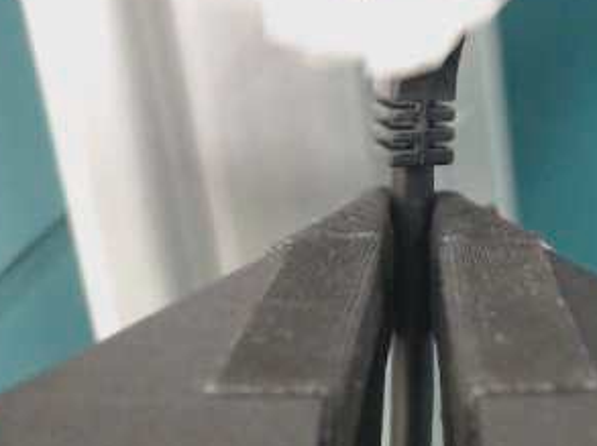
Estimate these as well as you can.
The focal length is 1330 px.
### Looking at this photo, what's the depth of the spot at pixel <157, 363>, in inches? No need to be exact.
4 inches

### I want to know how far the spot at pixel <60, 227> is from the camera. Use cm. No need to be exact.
21 centimeters

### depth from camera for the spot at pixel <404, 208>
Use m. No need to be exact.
0.15 meters

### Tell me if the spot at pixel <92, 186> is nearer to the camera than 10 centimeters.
nope

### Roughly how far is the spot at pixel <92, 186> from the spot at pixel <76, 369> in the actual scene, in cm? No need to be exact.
10 centimeters

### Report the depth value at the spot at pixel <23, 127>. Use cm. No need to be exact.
20 centimeters

